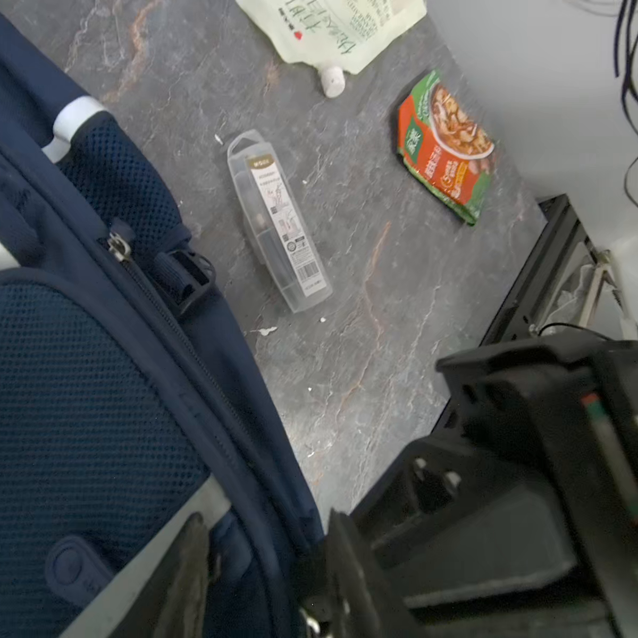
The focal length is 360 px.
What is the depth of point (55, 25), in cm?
24.7
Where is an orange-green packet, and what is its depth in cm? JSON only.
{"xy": [444, 144], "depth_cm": 39.9}
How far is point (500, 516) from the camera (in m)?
0.086
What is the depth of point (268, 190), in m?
0.282
